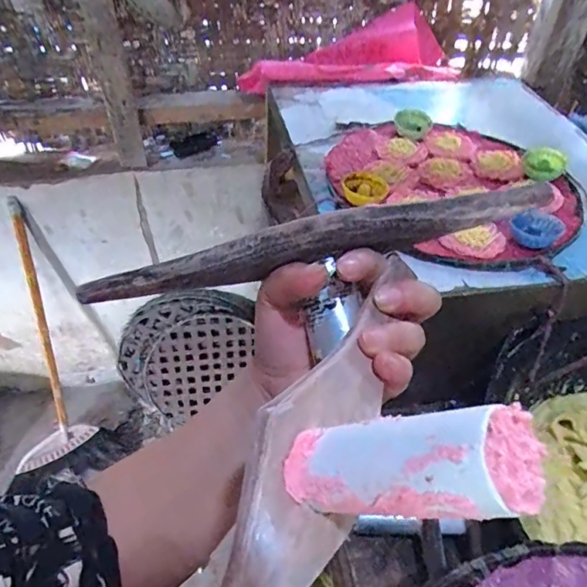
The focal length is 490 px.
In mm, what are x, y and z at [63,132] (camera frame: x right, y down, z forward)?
(-531, -372, 1128)

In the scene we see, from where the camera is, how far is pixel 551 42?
1.103 metres

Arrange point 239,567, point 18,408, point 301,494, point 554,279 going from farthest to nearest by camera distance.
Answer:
1. point 18,408
2. point 554,279
3. point 301,494
4. point 239,567

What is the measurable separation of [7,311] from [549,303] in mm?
1311

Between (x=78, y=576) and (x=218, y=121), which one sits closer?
(x=78, y=576)

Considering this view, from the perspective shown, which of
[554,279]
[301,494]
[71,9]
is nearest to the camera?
[301,494]

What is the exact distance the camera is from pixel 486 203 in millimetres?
270

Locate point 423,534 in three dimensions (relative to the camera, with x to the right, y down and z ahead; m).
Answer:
(0.150, 0.279, 0.564)

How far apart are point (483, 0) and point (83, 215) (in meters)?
1.054

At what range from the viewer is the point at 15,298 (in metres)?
1.292

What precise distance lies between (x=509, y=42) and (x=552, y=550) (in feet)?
3.827

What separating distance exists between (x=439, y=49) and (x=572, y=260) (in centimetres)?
79.9

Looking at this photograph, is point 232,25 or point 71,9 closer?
point 71,9

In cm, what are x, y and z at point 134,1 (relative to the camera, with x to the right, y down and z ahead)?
(-30.6, -56.0, 93.6)

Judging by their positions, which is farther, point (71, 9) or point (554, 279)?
point (71, 9)

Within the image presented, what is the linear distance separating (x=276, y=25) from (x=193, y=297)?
0.715 m

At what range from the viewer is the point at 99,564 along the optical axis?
0.277 metres

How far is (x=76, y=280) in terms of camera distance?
1.349 m

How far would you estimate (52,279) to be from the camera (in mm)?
1325

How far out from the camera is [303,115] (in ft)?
2.849

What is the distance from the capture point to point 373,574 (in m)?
0.564

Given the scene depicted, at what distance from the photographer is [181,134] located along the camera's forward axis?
1.186 metres

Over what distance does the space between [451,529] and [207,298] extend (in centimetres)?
95.5
